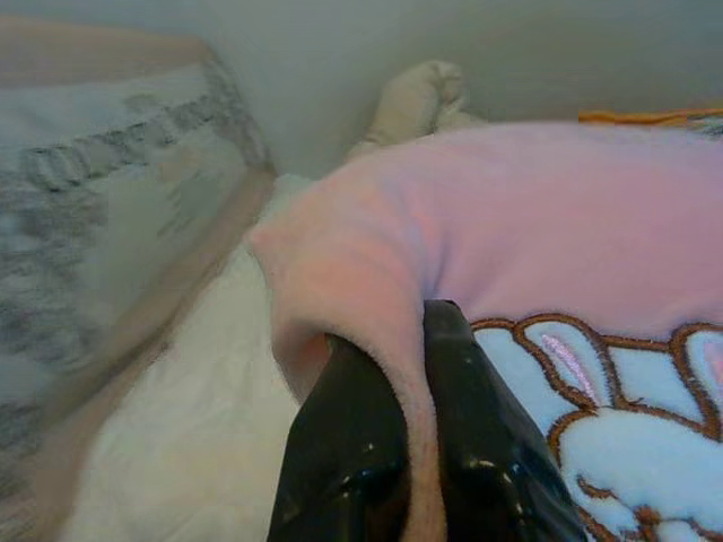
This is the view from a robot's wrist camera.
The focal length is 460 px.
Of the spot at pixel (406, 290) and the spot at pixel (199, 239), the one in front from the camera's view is the spot at pixel (406, 290).
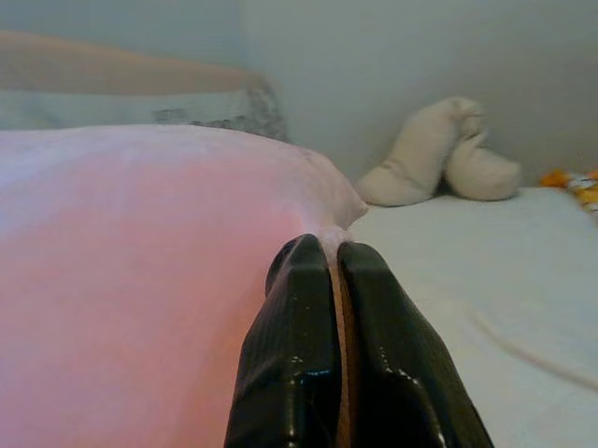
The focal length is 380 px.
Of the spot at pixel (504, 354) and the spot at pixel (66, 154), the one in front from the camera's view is the spot at pixel (66, 154).
